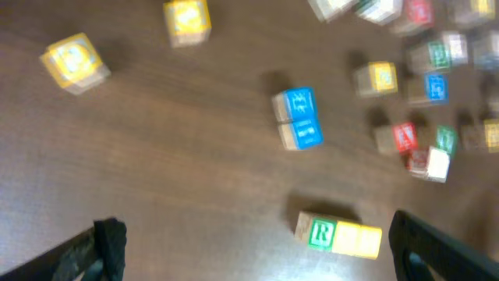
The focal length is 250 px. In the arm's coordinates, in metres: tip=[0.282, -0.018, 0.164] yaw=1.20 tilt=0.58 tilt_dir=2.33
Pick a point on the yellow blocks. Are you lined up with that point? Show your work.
Yellow blocks: at (358, 239)
Going straight down, the gripper lands at: (203, 183)
Offset right in the picture ~ 0.168 m
Offset up in the picture ~ -0.062 m
Picture right, in the arm's axes = (cos(yaw), sin(yaw)) = (cos(1.20), sin(1.20)) = (0.362, 0.932)
Picture up, in the arm's axes = (-sin(yaw), cos(yaw)) = (-0.932, 0.362)
Move = offset right * picture right + offset up * picture up = 0.168 * (0.362, 0.932) + (-0.062) * (-0.932, 0.362) = (0.119, 0.134) m
New position = tip + move = (0.282, -0.018) + (0.119, 0.134) = (0.401, 0.116) m
Length of the move = sqrt(0.119**2 + 0.134**2) = 0.179 m
Lined up (within 0.02 m)? 0.179 >= 0.02, so no
